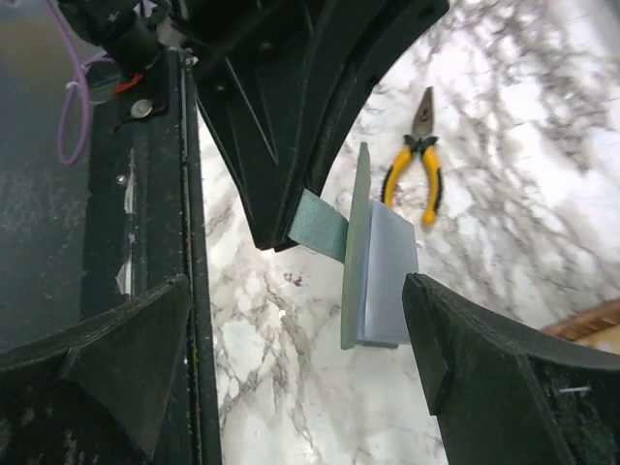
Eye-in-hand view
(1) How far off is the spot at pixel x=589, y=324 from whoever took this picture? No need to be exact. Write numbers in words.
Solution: thirty centimetres
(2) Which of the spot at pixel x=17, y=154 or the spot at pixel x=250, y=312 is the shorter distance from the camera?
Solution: the spot at pixel x=250, y=312
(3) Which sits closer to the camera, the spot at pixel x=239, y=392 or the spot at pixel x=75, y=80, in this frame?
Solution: the spot at pixel x=239, y=392
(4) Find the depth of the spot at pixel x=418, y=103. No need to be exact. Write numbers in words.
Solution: forty-one centimetres
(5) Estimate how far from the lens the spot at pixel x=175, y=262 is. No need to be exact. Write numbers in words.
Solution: forty-one centimetres
